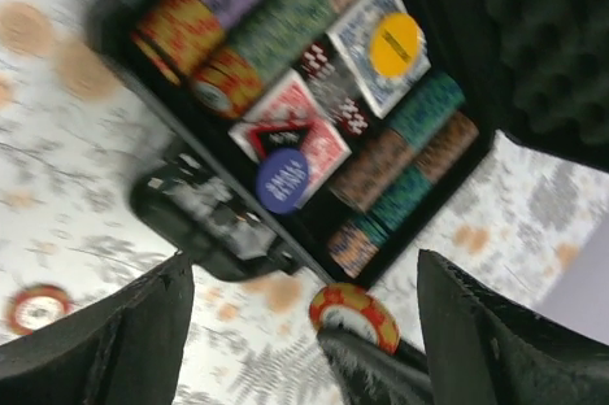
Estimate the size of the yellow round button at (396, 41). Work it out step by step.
Actual size ≈ 4.7 cm
Opposite edges: (396, 13), (396, 77)
Size in pixels = 77 - 13 = 64 px
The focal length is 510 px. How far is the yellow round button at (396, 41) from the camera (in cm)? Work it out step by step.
Depth = focal length * actual size / size in pixels = 510 * 4.7 / 64 = 37.5 cm
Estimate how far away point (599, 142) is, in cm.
41.9
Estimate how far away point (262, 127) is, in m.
0.351
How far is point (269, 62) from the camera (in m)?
0.319
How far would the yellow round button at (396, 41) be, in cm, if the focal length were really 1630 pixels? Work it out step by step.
Depth = focal length * actual size / size in pixels = 1630 * 4.7 / 64 = 119.7 cm
